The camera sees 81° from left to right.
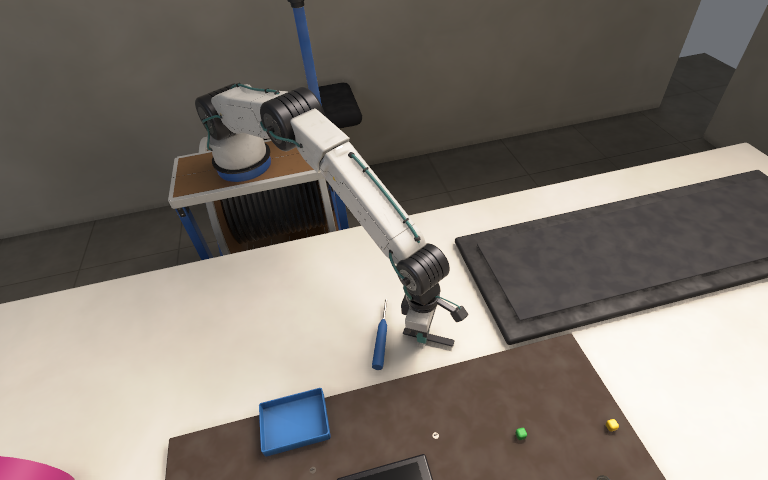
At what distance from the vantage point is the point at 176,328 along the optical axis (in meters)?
1.121

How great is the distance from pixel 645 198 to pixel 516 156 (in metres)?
1.527

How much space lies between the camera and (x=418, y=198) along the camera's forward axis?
8.405 ft

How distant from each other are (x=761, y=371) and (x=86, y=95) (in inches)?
106.01

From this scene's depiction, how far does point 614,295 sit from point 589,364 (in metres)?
0.201

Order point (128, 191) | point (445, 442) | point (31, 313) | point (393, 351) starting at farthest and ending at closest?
point (128, 191) > point (31, 313) > point (393, 351) > point (445, 442)

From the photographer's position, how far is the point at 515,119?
112.29 inches

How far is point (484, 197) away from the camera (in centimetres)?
252.9

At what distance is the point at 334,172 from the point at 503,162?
206.0 centimetres

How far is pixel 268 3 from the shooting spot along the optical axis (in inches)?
81.78

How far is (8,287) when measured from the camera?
7.502 ft

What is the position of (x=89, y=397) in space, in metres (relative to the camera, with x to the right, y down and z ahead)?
(-0.653, 0.349, 1.004)

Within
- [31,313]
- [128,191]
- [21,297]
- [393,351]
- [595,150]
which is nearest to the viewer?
[393,351]

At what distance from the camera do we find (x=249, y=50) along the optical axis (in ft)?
7.202

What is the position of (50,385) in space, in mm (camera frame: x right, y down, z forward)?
(-760, 332, 1032)

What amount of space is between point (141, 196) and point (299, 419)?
7.088 ft

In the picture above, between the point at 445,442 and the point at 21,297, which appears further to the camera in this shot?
the point at 21,297

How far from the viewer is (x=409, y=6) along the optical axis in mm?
2235

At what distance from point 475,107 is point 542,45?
486 mm

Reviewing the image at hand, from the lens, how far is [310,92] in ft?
3.134

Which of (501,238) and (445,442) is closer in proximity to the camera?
(445,442)

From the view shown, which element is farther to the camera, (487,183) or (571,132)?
(571,132)

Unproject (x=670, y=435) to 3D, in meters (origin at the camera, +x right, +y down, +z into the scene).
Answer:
(0.547, 0.373, 0.864)
